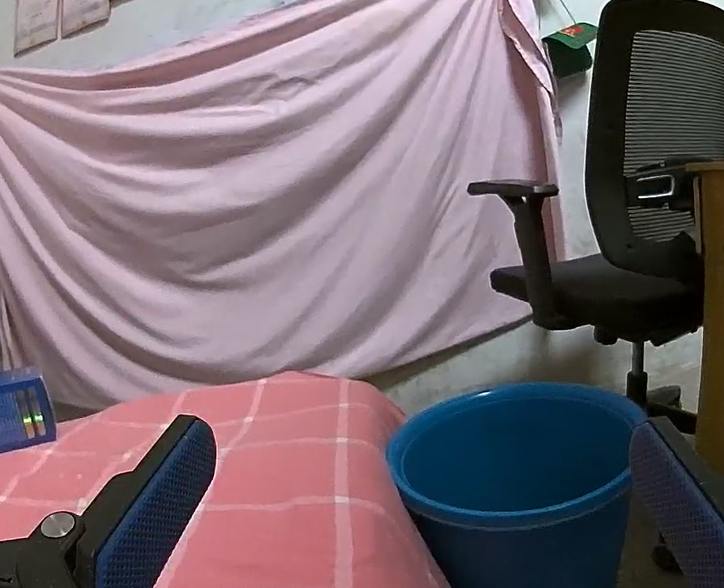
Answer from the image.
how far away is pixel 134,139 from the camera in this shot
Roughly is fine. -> Close to 1.2 metres.
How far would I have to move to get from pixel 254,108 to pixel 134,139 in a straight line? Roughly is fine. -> The distance is about 0.4 metres.
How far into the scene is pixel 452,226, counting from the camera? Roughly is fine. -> Its depth is about 1.3 metres.
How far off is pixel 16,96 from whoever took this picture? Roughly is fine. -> Looks like 1.2 metres.
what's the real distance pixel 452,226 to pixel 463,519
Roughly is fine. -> 1.1 metres
